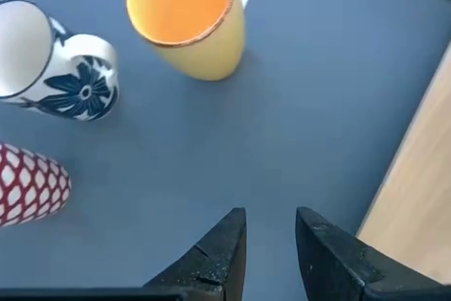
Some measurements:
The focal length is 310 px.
The blue-and-white mug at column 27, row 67: move left or right to align with the gripper?
Answer:
right
fingertips short of the blue-and-white mug after moving the gripper 390mm forward?
Answer:
No
